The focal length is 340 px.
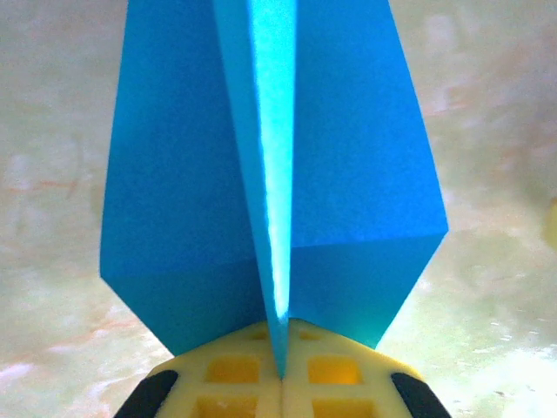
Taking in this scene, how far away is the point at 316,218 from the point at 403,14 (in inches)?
4.24

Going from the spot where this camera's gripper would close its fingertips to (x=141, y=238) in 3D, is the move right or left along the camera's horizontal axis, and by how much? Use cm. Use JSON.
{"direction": "left", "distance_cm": 2.8}

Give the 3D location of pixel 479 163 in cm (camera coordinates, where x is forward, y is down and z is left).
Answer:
(15.0, -2.0, -8.9)

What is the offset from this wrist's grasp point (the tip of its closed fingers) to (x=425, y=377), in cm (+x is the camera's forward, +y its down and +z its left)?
(7.4, 5.4, -7.2)

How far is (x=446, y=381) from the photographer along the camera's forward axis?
17.2cm

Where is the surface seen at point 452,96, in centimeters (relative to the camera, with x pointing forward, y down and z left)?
(14.1, -4.7, -7.2)

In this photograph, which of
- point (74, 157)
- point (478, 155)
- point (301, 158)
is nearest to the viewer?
point (301, 158)

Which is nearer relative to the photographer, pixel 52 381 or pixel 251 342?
pixel 251 342

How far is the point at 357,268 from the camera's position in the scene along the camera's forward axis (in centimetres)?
7.1

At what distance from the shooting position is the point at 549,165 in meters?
0.158

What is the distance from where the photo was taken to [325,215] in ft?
0.215

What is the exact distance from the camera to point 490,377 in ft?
0.583

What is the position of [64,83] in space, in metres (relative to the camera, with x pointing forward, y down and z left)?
(0.112, -0.042, 0.071)

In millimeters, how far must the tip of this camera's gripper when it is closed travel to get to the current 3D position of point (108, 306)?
76

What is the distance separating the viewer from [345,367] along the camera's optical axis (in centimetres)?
6.9

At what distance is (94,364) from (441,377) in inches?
6.35

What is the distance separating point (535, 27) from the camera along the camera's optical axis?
5.59 inches

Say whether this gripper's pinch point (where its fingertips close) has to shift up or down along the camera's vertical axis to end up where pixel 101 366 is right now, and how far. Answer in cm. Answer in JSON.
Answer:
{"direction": "down", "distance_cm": 3.3}

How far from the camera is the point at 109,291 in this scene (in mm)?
129

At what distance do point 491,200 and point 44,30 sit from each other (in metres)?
0.186

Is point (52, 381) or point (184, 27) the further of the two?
point (52, 381)

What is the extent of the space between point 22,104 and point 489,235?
7.68 inches

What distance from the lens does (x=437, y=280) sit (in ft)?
0.519

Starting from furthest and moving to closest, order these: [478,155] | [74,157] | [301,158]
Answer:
[478,155]
[74,157]
[301,158]

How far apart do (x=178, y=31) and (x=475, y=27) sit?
4.92 inches

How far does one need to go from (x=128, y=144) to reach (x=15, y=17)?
7.8 cm

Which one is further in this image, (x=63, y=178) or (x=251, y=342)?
(x=63, y=178)
